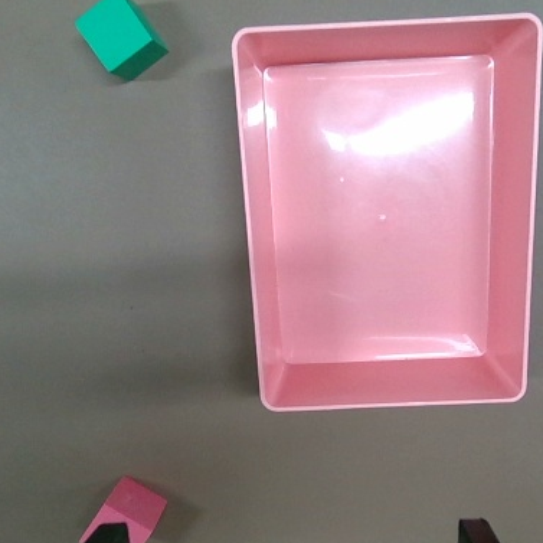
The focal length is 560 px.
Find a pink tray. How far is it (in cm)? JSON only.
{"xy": [388, 134], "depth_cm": 53.7}
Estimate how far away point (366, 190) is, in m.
0.552
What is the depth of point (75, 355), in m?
0.603
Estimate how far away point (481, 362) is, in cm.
58.1
